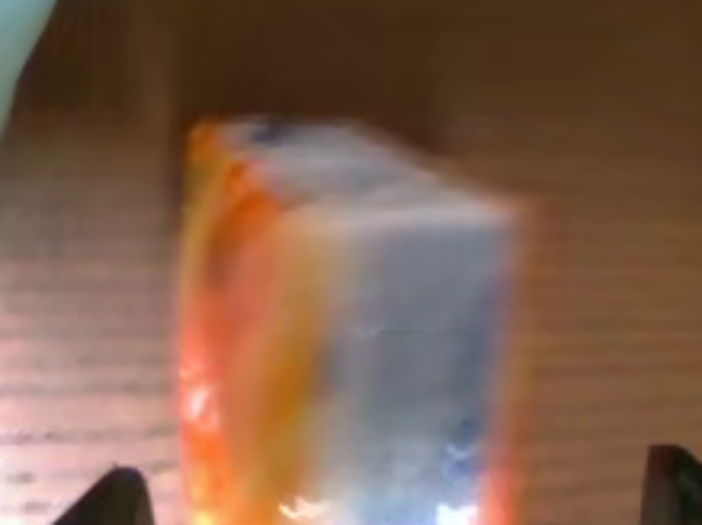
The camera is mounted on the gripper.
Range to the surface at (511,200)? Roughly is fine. The estimated depth of the surface at (511,200) from the camera is 16cm.
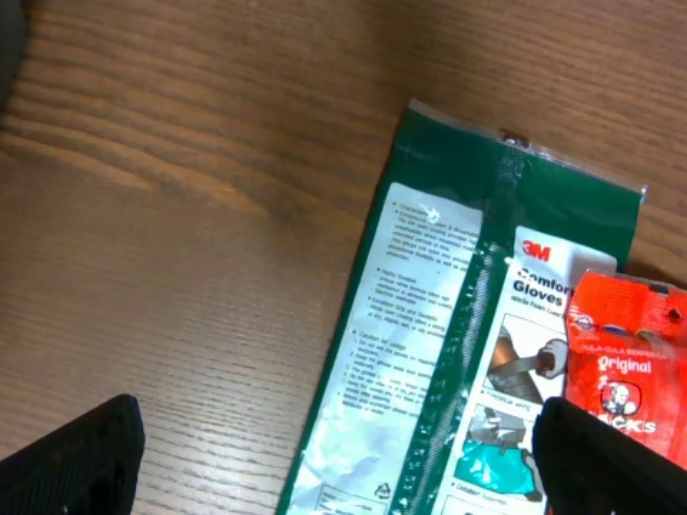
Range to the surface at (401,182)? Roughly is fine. The estimated depth of the surface at (401,182) from the camera is 25cm.
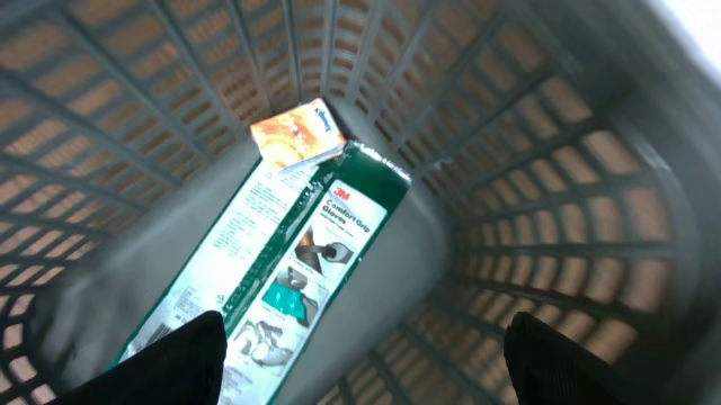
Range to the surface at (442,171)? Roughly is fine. The estimated depth of the surface at (442,171) from the camera is 32cm.
